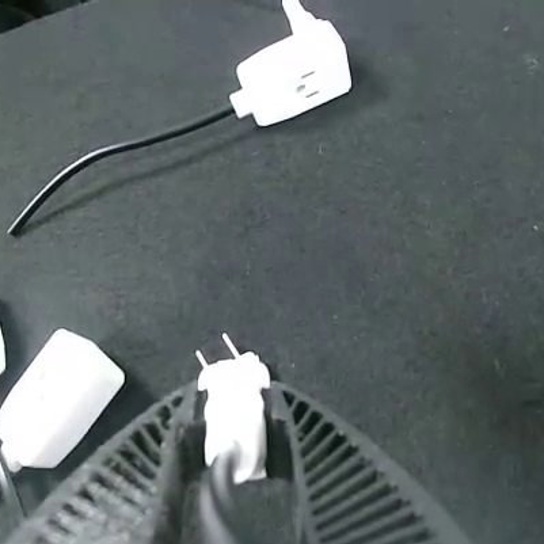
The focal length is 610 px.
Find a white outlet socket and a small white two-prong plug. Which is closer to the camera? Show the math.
White outlet socket: pixel (292, 78), depth: about 27.6 cm
Small white two-prong plug: pixel (234, 400), depth: about 12.5 cm
Comparison: 12.5 < 27.6
Closer to the camera: small white two-prong plug
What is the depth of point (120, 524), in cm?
9.0
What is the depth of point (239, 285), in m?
0.258
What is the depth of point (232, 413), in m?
0.123
